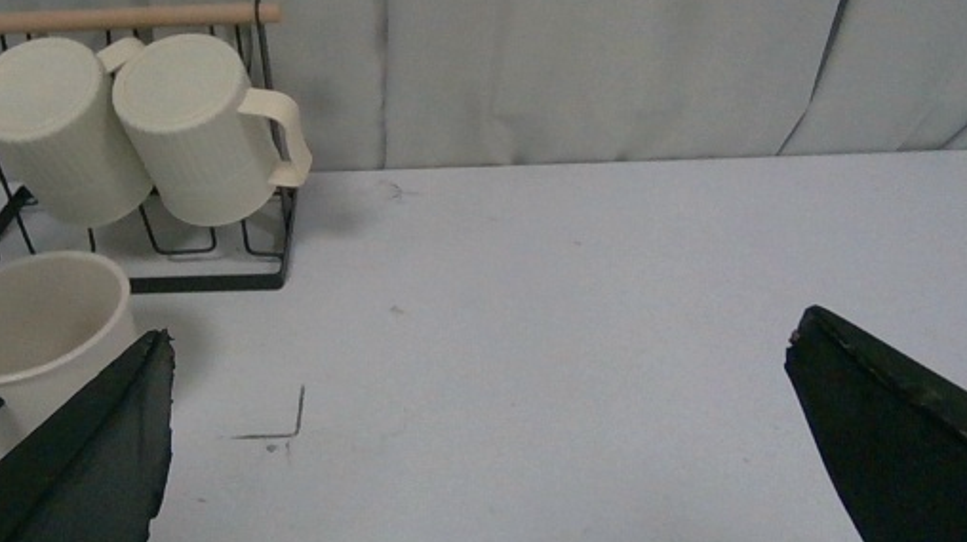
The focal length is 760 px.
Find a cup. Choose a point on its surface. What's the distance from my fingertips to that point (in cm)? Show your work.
Where the fingertips would meet: pixel (448, 335), depth ≈ 10.0 cm
Cup: pixel (195, 118), depth ≈ 40.9 cm
Forward = object depth - fingertip depth = 40.9 - 10.0 = 30.9 cm
Right of the fingertips ≈ -11.3 cm
Down from the fingertips ≈ -4.8 cm
Distance = sqrt(forward^2 + right^2 + down^2) = sqrt(30.9^2 + (-11.3)^2 + (-4.8)^2) = 33.2 cm
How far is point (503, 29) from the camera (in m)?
0.557
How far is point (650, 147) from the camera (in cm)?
63.9
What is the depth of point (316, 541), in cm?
35.5
